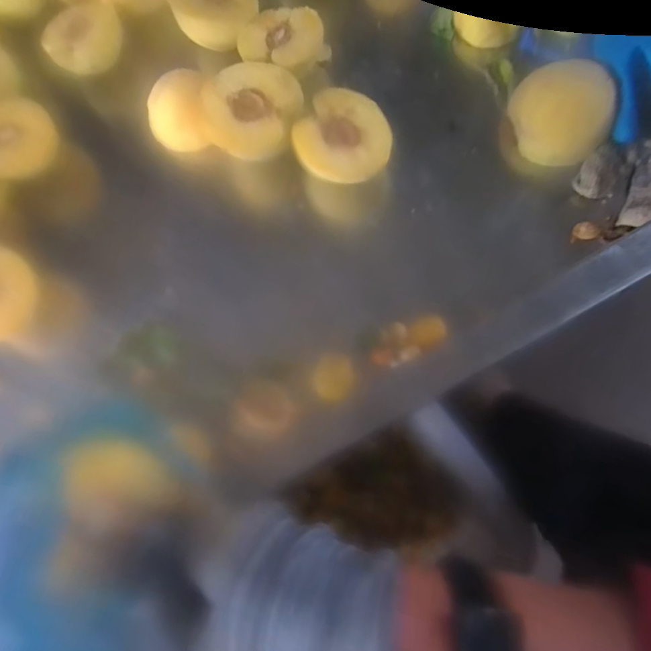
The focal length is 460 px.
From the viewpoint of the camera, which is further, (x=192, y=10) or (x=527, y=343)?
(x=192, y=10)

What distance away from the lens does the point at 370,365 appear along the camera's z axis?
0.311 metres

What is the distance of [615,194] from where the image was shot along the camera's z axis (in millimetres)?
331

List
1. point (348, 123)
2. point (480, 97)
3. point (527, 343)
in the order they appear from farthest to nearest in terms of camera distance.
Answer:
point (480, 97) > point (348, 123) > point (527, 343)

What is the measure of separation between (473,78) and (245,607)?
0.387 meters

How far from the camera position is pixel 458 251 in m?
0.328

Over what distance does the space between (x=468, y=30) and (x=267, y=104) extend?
0.178m

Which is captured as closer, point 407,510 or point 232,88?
point 232,88

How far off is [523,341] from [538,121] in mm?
171

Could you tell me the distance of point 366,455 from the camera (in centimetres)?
61.3

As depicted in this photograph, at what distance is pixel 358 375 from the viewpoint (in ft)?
1.012

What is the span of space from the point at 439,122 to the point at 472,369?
20.9 centimetres

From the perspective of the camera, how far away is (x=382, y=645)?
16.7 cm

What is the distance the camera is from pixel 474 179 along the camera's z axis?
34.4 cm

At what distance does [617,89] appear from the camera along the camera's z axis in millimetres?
311

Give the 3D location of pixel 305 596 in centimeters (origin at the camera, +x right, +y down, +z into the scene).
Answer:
(-0.8, 10.6, 17.9)

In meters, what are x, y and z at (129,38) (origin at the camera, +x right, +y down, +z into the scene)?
(-0.169, -0.248, 0.395)

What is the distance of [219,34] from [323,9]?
100 mm

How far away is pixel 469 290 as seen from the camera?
1.040ft

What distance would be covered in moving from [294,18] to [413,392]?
309 mm

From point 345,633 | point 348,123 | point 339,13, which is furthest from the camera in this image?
point 339,13

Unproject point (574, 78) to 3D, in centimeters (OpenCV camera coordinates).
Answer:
(16.9, -16.7, 31.0)
